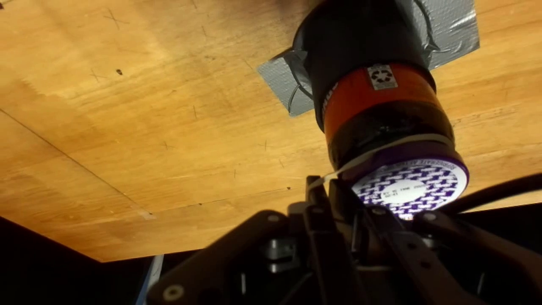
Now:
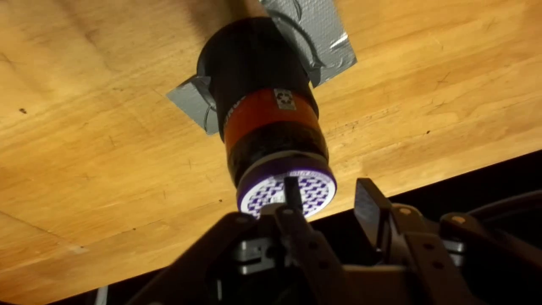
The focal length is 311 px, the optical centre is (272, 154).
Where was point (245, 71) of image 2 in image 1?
[355, 44]
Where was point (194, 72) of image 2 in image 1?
[290, 45]
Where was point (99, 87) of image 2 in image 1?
[192, 53]
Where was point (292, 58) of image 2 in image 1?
[408, 34]
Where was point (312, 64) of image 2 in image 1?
[425, 46]
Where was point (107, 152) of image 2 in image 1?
[188, 123]
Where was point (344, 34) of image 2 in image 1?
[473, 11]
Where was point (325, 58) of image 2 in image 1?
[441, 40]
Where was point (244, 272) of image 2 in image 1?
on the gripper
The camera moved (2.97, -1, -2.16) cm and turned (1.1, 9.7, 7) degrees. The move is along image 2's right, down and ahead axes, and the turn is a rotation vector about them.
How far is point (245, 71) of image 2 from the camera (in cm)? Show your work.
Match in image 1: (355, 44)
Lens distortion: small
Without the rotation = (355, 44) rotated by (-1.1, -9.7, -7) degrees = (287, 48)
Shift in x = 287 - 245 = 42 px
Pixels from centre = 287 - 272 = 15 px
Depth = (focal length * move right - pixels from centre * move ahead) / shift = (311 * 2.97 - 15 * (-2.16)) / 42 = (923.67 - (-32.4)) / 42 = 956.07 / 42 = 22.8 cm
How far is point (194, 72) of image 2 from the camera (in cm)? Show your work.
Match in image 1: (290, 45)
Lens distortion: small
Without the rotation = (290, 45) rotated by (-1.1, -9.7, -7) degrees = (224, 53)
Shift in x = 224 - 194 = 30 px
Pixels from centre = 224 - 272 = -48 px
Depth = (focal length * move right - pixels from centre * move ahead) / shift = (311 * 2.97 - (-48) * (-2.16)) / 30 = (923.67 - 103.68) / 30 = 819.99 / 30 = 27.3 cm
